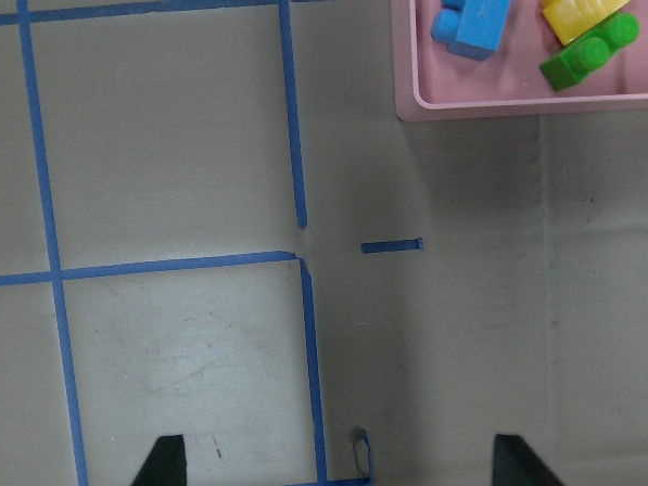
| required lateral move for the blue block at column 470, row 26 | right |
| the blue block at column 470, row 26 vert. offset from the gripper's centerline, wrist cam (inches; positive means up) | +9.2 |
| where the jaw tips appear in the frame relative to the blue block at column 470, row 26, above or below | below |
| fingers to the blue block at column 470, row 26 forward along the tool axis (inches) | 12.5 |
